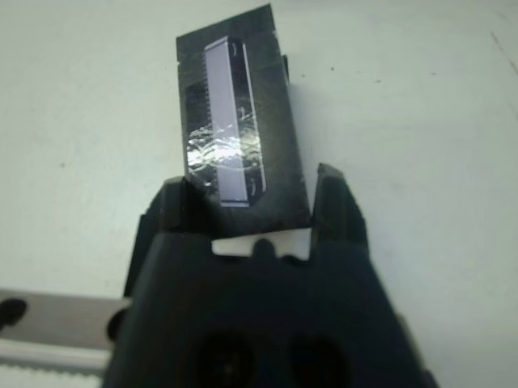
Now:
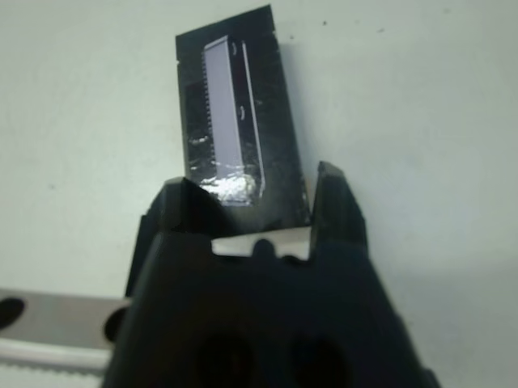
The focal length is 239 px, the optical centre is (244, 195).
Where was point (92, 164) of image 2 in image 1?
[111, 137]
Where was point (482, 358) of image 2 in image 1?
[438, 354]
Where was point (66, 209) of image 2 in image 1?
[76, 172]
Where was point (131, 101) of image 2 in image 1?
[158, 92]
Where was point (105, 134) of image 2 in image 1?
[129, 115]
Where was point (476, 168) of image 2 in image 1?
[441, 188]
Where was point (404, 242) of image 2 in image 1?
[375, 240]
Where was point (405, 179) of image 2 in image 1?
[382, 189]
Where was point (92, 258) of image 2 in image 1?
[91, 218]
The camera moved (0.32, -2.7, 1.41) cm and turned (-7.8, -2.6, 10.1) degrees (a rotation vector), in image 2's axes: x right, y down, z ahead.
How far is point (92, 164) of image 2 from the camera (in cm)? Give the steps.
In image 1: (111, 137)
Lens distortion: small
Without the rotation = (111, 137) rotated by (7.8, 2.6, -10.1) degrees = (109, 127)
Disparity in y = 127 - 164 = -37 px
Pixels from centre = 127 - 195 = -68 px
Depth = (focal length * move down - pixels from centre * move ahead) / disparity = (239 * (-2.7) - (-68) * 1.41) / (-37) = (-645.3 - (-95.88)) / (-37) = -549.42 / (-37) = 14.8 cm
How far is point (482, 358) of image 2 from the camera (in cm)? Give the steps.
In image 1: (438, 354)
Lens distortion: too large to triangulate
Depth by eye ~ 9.2 cm
